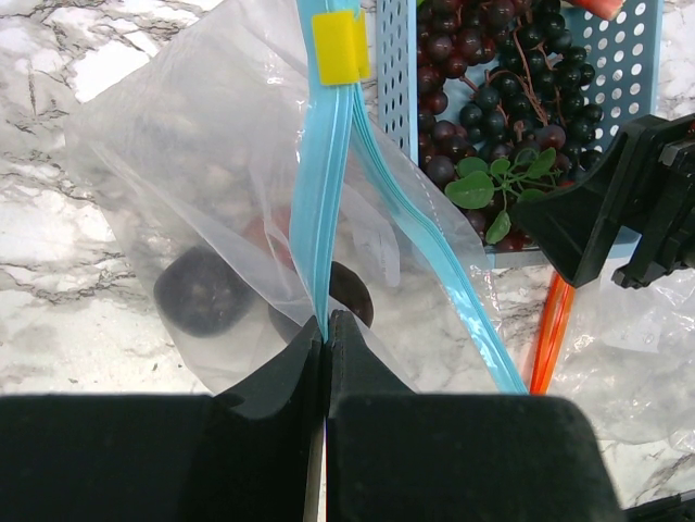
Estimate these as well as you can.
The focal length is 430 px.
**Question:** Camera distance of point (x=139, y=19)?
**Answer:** 29.1 centimeters

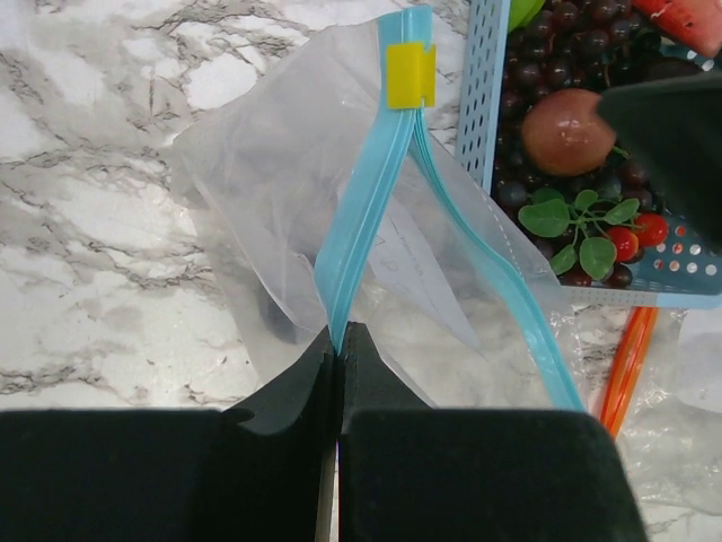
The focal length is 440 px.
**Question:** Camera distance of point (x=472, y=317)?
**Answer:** 38.6 centimeters

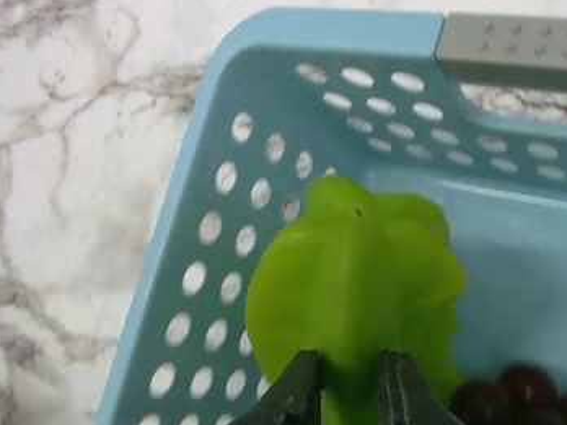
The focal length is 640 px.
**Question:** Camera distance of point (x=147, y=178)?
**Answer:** 30.9 centimeters

